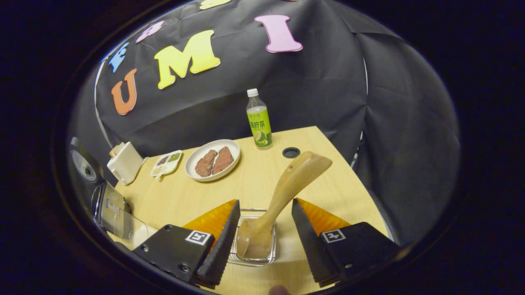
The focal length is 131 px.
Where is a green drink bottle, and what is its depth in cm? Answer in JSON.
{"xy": [258, 121], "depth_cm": 36.6}
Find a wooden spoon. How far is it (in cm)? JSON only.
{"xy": [286, 184], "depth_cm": 11.2}
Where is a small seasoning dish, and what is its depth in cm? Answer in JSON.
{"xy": [166, 163], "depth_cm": 46.1}
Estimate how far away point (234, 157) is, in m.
0.412
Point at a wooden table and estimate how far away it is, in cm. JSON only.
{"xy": [262, 171], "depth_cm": 34.6}
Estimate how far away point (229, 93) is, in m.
0.522
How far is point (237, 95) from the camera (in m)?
0.532
